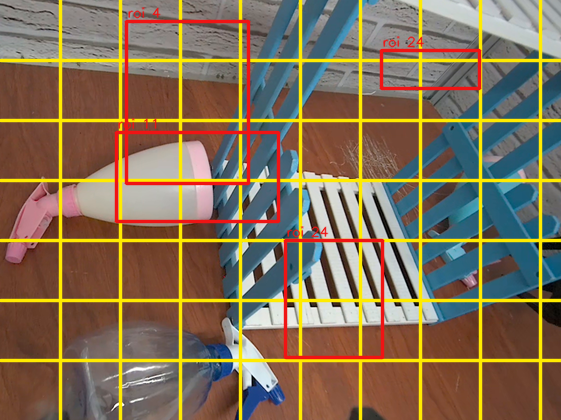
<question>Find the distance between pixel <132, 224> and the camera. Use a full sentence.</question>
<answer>In this image, the depth of pixel <132, 224> is roughly 34.6 cm.</answer>
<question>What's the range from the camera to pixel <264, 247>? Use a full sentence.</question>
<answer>Pixel <264, 247> appears at a camera distance of 28.9 cm.</answer>
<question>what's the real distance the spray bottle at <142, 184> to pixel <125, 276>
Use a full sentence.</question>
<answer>The distance separating the spray bottle at <142, 184> and pixel <125, 276> is roughly 9.3 cm.</answer>
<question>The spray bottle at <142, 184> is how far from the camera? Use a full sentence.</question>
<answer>The depth of the spray bottle at <142, 184> is 30.4 cm.</answer>
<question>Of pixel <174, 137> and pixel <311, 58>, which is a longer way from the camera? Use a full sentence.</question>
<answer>Comparing pixel <311, 58> and pixel <174, 137>, the more distant object is pixel <174, 137>.</answer>
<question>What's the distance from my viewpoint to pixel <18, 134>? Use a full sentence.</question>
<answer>Seen from the camera, pixel <18, 134> lies at a depth of 33.7 cm.</answer>
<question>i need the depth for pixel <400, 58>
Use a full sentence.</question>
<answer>Looking through the camera, pixel <400, 58> is about 76.9 cm away.</answer>
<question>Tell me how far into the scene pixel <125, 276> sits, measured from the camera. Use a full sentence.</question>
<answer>Along the camera's viewing axis, pixel <125, 276> is 31.2 cm out.</answer>
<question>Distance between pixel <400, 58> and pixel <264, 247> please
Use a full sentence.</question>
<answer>Pixel <400, 58> and pixel <264, 247> are 63.0 cm apart.</answer>
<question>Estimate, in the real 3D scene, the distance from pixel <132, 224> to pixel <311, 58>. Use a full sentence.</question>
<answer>The distance separating pixel <132, 224> and pixel <311, 58> is roughly 24.0 cm.</answer>
